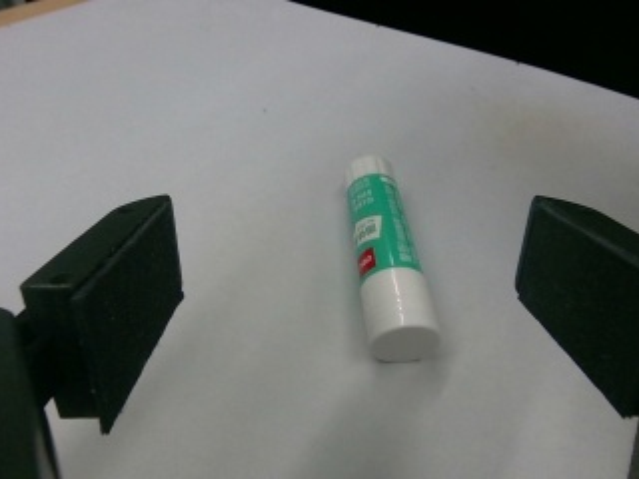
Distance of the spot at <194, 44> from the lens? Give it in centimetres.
It's roughly 34.7 centimeters from the lens.
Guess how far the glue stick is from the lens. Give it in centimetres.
Its depth is about 16.6 centimeters.
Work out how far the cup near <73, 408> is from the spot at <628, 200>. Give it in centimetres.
I'd need a view that shows the cup, and this one doesn't.
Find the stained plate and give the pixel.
No stained plate in view, so I can't say.
